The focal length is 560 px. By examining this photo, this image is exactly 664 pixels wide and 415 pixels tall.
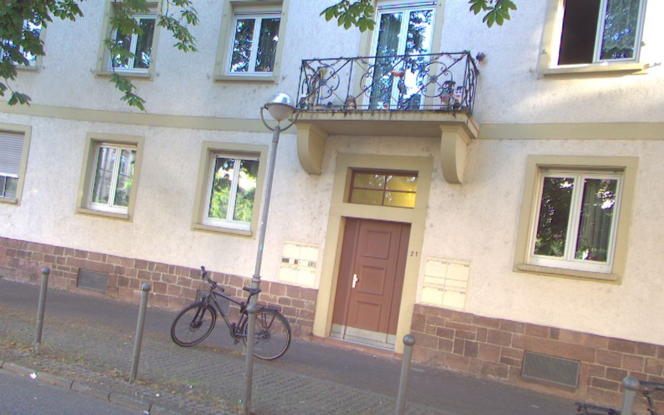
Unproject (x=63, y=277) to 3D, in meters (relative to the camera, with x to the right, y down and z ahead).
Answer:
(-6.00, 1.49, 12.16)

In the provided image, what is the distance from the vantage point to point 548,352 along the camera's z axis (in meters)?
8.67

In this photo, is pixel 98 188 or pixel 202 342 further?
pixel 98 188

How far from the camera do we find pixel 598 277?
337 inches

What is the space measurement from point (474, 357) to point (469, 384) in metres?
0.72

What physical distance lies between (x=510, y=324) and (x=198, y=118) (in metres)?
7.27

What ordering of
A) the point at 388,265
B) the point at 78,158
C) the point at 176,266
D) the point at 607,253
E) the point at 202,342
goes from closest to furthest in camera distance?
the point at 202,342
the point at 607,253
the point at 388,265
the point at 176,266
the point at 78,158

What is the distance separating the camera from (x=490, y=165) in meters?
9.61

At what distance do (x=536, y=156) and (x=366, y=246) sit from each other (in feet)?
10.5

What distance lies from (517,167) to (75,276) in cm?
931

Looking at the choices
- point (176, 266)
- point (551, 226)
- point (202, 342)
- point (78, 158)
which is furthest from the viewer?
point (551, 226)

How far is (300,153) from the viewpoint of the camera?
10336 millimetres

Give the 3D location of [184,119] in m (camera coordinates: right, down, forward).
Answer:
(-3.15, -1.79, 11.98)

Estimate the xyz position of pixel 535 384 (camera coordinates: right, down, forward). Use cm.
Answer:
(309, 261, 866)

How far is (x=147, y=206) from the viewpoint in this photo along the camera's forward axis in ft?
39.3

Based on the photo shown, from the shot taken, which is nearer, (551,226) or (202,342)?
(202,342)

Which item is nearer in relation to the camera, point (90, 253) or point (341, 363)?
point (341, 363)

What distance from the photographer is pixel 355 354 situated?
32.0ft

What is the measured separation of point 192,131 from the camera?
11921mm

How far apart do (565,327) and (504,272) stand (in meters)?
1.18

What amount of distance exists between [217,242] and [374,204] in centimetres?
343

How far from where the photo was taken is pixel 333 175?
1074 cm

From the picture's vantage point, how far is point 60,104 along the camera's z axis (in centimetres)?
1279
